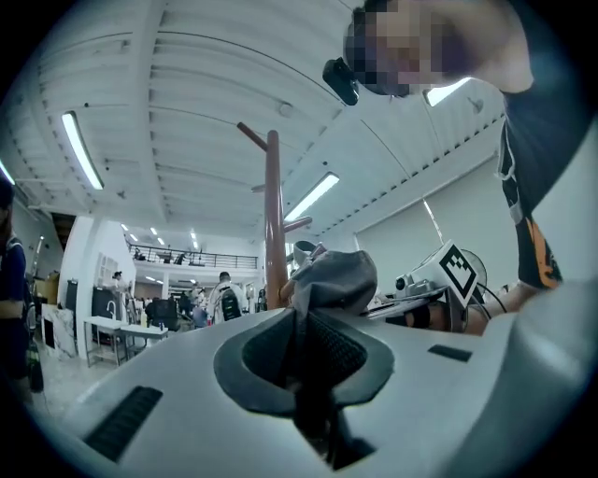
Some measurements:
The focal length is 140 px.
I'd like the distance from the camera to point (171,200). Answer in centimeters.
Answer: 191
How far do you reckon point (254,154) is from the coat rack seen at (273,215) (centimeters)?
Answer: 170
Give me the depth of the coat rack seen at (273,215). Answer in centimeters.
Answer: 24
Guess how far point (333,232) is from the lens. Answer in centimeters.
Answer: 375
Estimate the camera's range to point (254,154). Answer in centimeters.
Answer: 153
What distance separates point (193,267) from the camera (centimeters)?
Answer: 508
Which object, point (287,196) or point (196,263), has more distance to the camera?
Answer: point (196,263)
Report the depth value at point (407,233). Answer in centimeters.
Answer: 240
